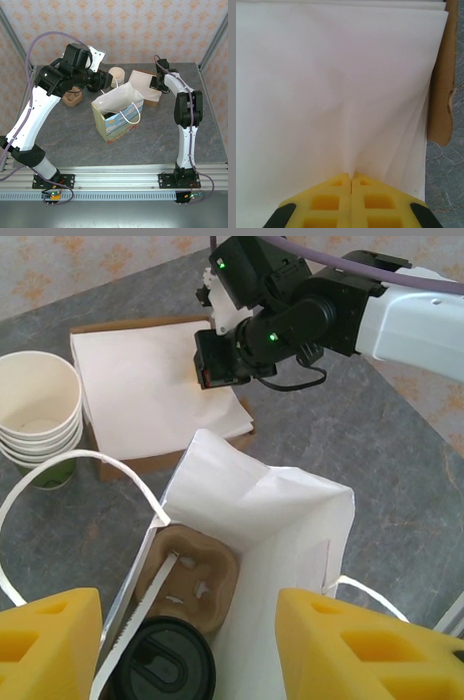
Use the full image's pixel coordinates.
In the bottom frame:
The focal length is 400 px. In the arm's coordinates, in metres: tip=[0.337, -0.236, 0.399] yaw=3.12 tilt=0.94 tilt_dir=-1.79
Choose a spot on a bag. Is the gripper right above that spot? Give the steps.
Bag: pixel (268, 519)
Going straight down, the gripper lands at: (114, 641)
Error right in the picture: about 0.122 m
Error up in the picture: about 0.095 m
Picture right, in the arm's axes = (cos(yaw), sin(yaw)) = (cos(3.12), sin(3.12)) = (-1.000, 0.022)
Picture up, in the arm's axes = (-sin(yaw), cos(yaw)) = (-0.022, -1.000)
Move = error right * picture right + error up * picture up = 0.122 * (-1.000, 0.022) + 0.095 * (-0.022, -1.000) = (-0.124, -0.092) m
New position = tip + move = (0.337, -0.236) + (-0.124, -0.092) = (0.213, -0.328) m
Length of the move = sqrt((-0.124)^2 + (-0.092)^2) = 0.154 m
Lined up (within 0.02 m)? 0.154 >= 0.02, so no
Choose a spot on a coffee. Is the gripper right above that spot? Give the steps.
Coffee: pixel (166, 672)
Going straight down, the gripper lands at: (114, 641)
Error right in the picture: about 0.043 m
Error up in the picture: about -0.022 m
Picture right, in the arm's axes = (cos(yaw), sin(yaw)) = (cos(3.12), sin(3.12)) = (-1.000, 0.022)
Picture up, in the arm's axes = (-sin(yaw), cos(yaw)) = (-0.022, -1.000)
Move = error right * picture right + error up * picture up = 0.043 * (-1.000, 0.022) + (-0.022) * (-0.022, -1.000) = (-0.043, 0.023) m
New position = tip + move = (0.337, -0.236) + (-0.043, 0.023) = (0.294, -0.213) m
Length of the move = sqrt((-0.043)^2 + 0.023^2) = 0.049 m
Lined up (within 0.02 m)? 0.049 >= 0.02, so no
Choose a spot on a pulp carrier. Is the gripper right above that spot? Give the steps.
Pulp carrier: pixel (193, 584)
Going straight down, the gripper lands at: (114, 641)
Error right in the picture: about 0.097 m
Error up in the picture: about 0.066 m
Picture right, in the arm's axes = (cos(yaw), sin(yaw)) = (cos(3.12), sin(3.12)) = (-1.000, 0.022)
Picture up, in the arm's axes = (-sin(yaw), cos(yaw)) = (-0.022, -1.000)
Move = error right * picture right + error up * picture up = 0.097 * (-1.000, 0.022) + 0.066 * (-0.022, -1.000) = (-0.098, -0.064) m
New position = tip + move = (0.337, -0.236) + (-0.098, -0.064) = (0.239, -0.300) m
Length of the move = sqrt((-0.098)^2 + (-0.064)^2) = 0.117 m
Lined up (within 0.02 m)? 0.117 >= 0.02, so no
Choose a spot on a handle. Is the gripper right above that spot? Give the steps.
Handle: pixel (94, 454)
Going straight down, the gripper lands at: (114, 641)
Error right in the picture: about -0.027 m
Error up in the picture: about 0.077 m
Picture right, in the arm's axes = (cos(yaw), sin(yaw)) = (cos(3.12), sin(3.12)) = (-1.000, 0.022)
Picture up, in the arm's axes = (-sin(yaw), cos(yaw)) = (-0.022, -1.000)
Move = error right * picture right + error up * picture up = -0.027 * (-1.000, 0.022) + 0.077 * (-0.022, -1.000) = (0.025, -0.078) m
New position = tip + move = (0.337, -0.236) + (0.025, -0.078) = (0.362, -0.314) m
Length of the move = sqrt(0.025^2 + (-0.078)^2) = 0.082 m
Lined up (within 0.02 m)? 0.082 >= 0.02, so no
